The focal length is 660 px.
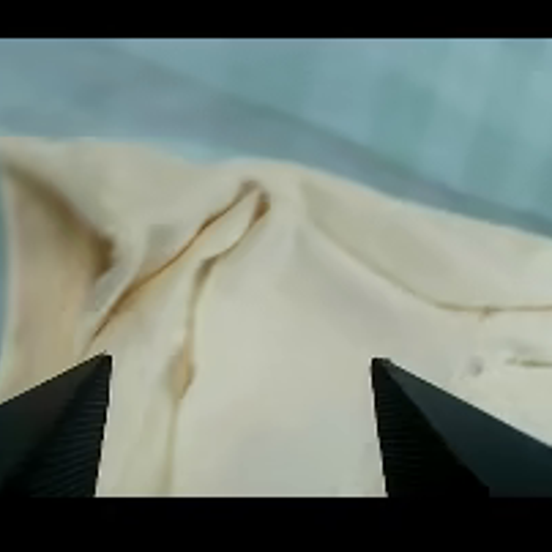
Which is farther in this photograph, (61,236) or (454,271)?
(454,271)

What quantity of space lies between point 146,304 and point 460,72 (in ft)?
0.626

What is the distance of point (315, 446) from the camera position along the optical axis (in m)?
0.331

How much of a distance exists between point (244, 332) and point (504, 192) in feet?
0.606

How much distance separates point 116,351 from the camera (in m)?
0.228

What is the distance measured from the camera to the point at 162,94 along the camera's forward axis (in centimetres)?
21.5

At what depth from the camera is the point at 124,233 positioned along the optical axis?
0.214m

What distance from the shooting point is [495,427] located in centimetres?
9.1

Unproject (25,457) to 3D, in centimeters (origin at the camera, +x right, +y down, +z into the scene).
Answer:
(-3.1, 2.3, 8.0)

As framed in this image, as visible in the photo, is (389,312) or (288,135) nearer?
(288,135)

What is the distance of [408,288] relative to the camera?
341 millimetres

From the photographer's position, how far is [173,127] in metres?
0.221

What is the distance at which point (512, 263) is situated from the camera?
1.316ft

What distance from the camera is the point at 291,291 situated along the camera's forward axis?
287 mm

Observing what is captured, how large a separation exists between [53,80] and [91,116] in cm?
1.6

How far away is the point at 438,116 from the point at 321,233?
0.086 meters

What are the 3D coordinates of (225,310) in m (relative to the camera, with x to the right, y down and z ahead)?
(-0.020, 0.014, 0.262)

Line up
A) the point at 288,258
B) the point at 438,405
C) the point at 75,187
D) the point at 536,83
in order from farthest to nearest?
1. the point at 536,83
2. the point at 288,258
3. the point at 75,187
4. the point at 438,405

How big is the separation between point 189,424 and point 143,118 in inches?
4.95

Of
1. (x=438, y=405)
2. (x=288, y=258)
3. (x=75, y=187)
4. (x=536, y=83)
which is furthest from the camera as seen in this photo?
(x=536, y=83)

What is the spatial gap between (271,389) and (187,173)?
115 mm

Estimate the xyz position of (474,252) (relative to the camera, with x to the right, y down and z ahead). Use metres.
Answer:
(0.110, -0.013, 0.368)

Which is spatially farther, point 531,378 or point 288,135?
point 531,378
